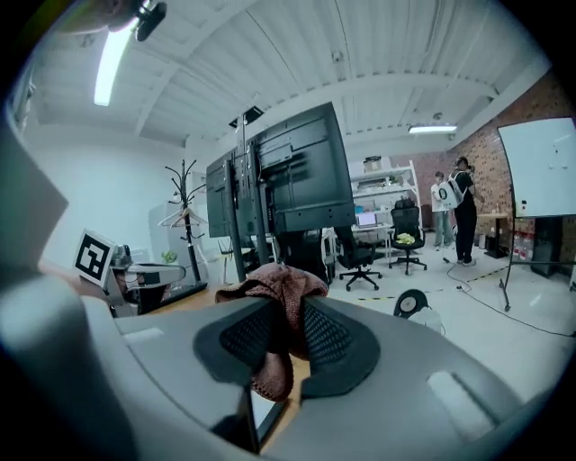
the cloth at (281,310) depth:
3.9 in
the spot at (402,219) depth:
79.9 in
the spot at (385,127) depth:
89.4 in
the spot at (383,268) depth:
81.3 in
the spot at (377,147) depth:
104.8 in
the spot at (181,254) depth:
55.0 in
